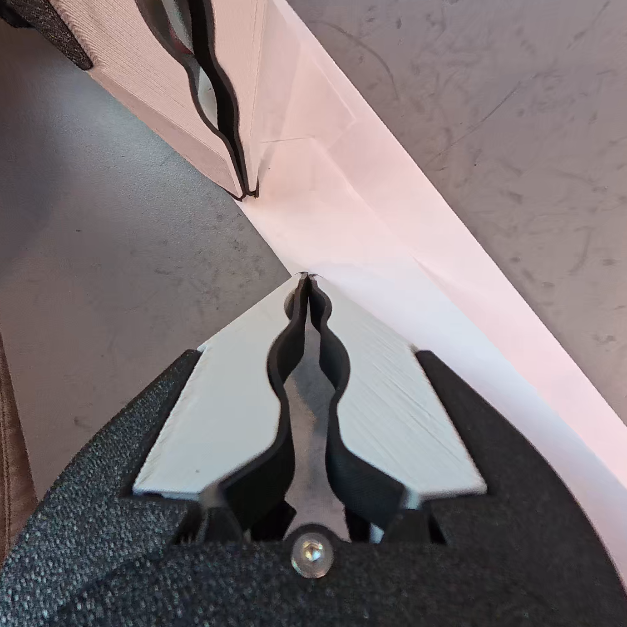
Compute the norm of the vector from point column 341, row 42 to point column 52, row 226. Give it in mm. 172 mm or so.
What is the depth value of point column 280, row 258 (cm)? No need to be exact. That's 16 cm.
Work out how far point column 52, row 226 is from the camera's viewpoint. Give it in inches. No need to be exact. Roughly 8 in from the viewpoint.
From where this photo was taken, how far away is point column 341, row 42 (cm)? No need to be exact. 14 cm.
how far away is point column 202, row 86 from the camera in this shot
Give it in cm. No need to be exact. I'd estimate 16 cm.
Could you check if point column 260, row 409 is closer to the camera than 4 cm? no
